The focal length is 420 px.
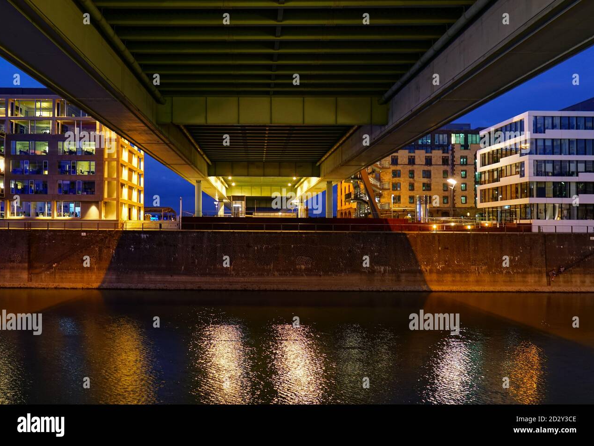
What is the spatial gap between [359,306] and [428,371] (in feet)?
33.7

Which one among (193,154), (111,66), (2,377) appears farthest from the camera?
(193,154)

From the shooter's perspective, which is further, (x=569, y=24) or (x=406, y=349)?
(x=406, y=349)

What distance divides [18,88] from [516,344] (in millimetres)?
74542

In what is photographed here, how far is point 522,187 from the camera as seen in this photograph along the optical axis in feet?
210

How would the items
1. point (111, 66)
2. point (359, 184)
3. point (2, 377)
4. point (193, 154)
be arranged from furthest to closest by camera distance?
point (359, 184), point (193, 154), point (111, 66), point (2, 377)

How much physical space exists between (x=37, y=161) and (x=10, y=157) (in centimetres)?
347

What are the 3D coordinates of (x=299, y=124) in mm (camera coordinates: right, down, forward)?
(124, -5322, 22750)

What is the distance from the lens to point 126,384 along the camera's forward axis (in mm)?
12043

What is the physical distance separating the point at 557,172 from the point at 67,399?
226 feet

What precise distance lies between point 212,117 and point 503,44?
14858 mm

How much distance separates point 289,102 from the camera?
22469mm

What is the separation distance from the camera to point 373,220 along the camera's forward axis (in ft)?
116

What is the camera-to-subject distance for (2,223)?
1704 inches

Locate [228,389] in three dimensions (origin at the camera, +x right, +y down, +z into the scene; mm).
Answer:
(-1929, 4644, 11717)

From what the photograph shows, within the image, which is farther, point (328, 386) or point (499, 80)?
point (499, 80)

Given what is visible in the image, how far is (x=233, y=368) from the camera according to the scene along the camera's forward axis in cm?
1341

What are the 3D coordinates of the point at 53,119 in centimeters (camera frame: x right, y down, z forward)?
(-3549, -1505, 6113)

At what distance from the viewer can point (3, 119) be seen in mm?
61127

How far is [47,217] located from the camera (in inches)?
2317

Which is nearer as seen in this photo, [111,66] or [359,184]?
[111,66]

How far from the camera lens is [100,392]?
11.5m

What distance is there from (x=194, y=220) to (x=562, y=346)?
25.8m
